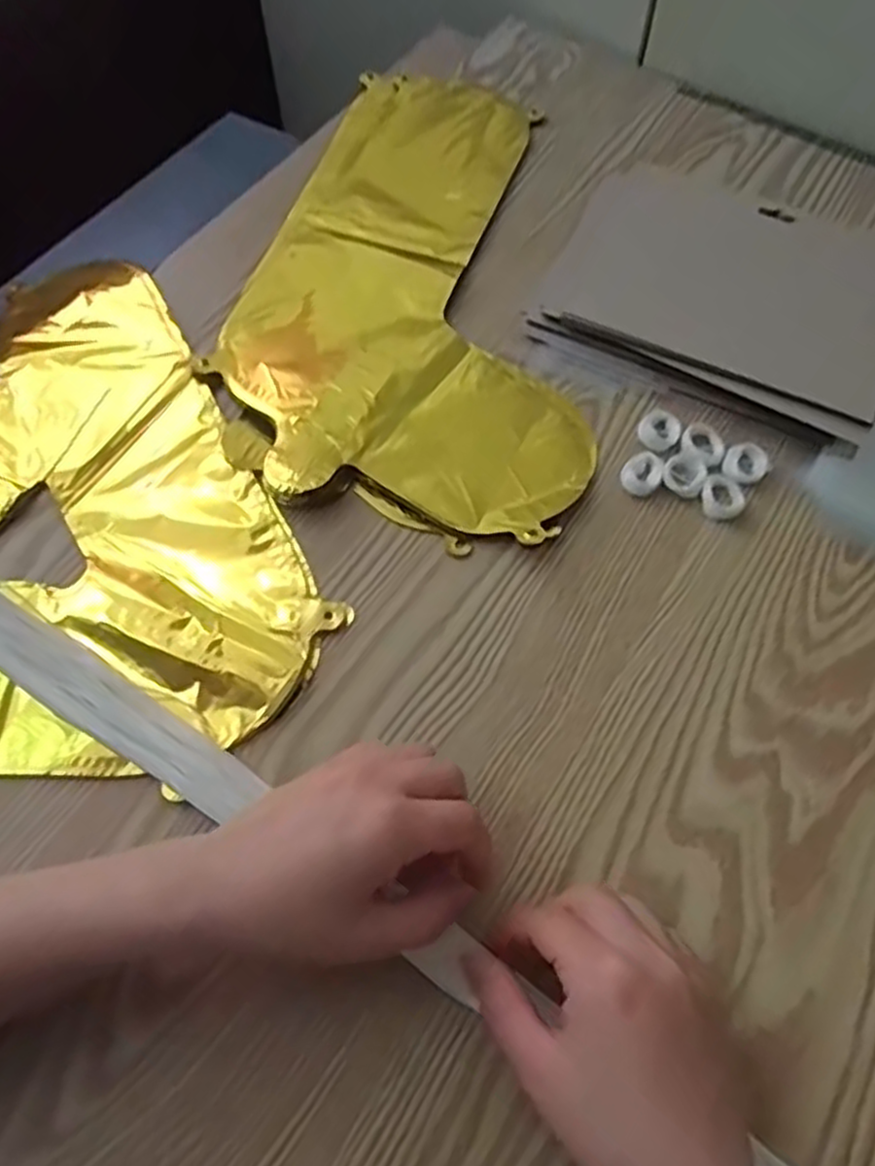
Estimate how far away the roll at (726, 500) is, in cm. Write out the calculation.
Edge pixels: (721, 474), (721, 522)
True span ≈ 2.7 cm
Span in pixels = 522 − 474 = 48 px
Focal length ≈ 750 px
Distance from the camera = focal length × true span / span in pixels = 750 × 2.7 / 48 = 42.2 cm
